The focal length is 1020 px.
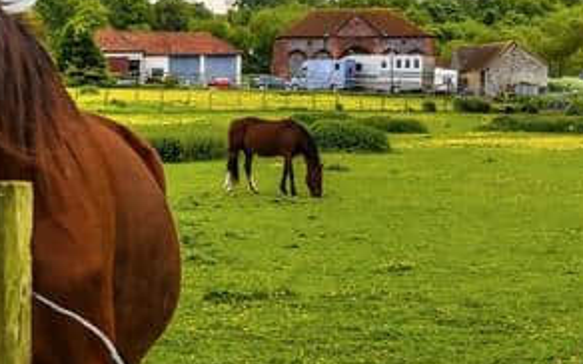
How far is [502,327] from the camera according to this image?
9944mm

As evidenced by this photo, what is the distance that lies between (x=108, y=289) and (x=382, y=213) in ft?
47.9

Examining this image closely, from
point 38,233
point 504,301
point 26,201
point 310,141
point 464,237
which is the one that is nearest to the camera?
point 26,201

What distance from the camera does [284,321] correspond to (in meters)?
10.1

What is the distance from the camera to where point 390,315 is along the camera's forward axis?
10.4m

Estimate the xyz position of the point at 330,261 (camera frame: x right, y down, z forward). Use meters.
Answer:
(0.50, 1.02, 13.34)

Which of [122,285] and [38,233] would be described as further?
[122,285]

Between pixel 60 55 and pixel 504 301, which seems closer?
pixel 504 301

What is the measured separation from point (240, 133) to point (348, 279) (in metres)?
9.15

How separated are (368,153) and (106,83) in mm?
38354

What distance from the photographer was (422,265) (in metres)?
13.1

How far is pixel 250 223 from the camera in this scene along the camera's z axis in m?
16.6

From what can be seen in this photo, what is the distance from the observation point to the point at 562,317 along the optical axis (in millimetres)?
10424

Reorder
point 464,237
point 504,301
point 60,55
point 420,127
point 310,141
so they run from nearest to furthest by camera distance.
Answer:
point 504,301 → point 464,237 → point 310,141 → point 420,127 → point 60,55

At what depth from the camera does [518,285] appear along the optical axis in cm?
1195

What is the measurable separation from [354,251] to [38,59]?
1110 cm

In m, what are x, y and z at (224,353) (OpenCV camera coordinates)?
(-0.59, 1.49, 8.99)

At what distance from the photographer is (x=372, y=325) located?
10000 mm

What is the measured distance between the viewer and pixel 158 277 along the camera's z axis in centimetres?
426

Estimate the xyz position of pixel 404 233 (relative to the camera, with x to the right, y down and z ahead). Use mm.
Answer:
(1696, 763, 15592)

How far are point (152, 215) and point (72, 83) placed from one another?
57688mm

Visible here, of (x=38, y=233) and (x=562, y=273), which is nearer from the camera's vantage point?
(x=38, y=233)

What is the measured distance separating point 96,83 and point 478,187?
150ft
